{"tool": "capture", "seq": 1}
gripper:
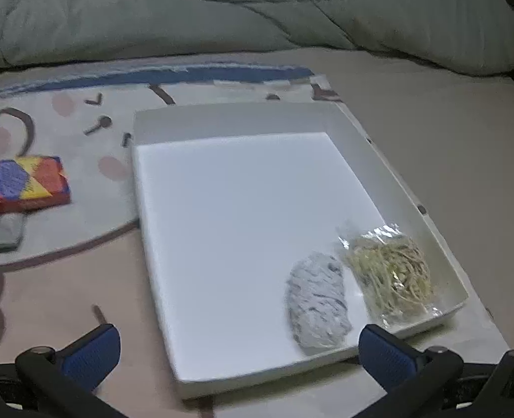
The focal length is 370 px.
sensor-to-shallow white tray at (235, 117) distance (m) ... 0.461
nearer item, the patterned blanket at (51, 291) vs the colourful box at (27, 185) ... patterned blanket
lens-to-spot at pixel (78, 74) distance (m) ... 0.551
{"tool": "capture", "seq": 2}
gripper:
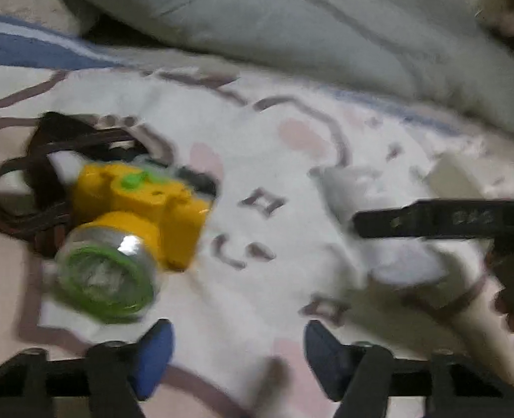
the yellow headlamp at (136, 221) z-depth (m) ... 0.163
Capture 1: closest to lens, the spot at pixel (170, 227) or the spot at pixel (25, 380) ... spot at pixel (25, 380)
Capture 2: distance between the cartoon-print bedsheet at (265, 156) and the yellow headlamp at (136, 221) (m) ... 0.170
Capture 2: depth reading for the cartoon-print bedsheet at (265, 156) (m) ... 0.313
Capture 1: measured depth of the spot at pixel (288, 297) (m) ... 0.318
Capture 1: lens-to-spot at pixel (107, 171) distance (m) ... 0.404
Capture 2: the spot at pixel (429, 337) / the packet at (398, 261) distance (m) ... 0.062
